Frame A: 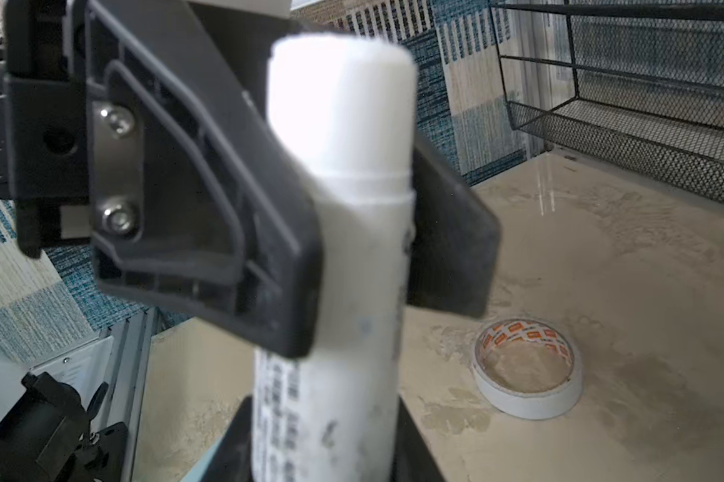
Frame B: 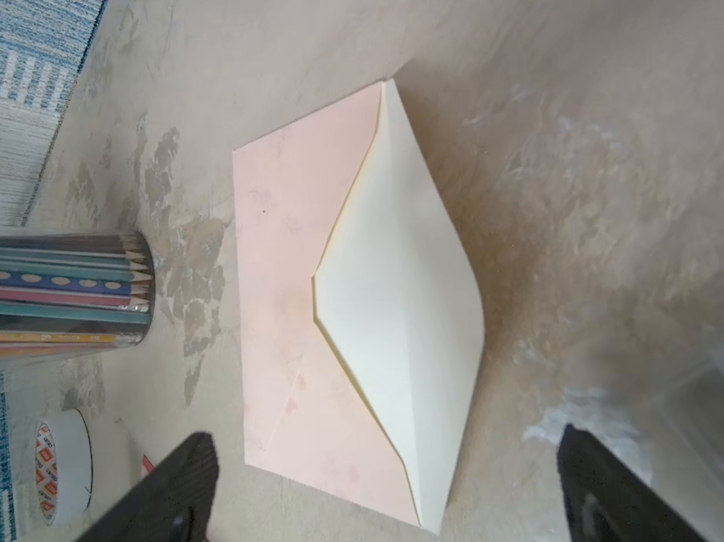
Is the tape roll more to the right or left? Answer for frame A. Right
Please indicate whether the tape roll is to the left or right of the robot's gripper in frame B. Left
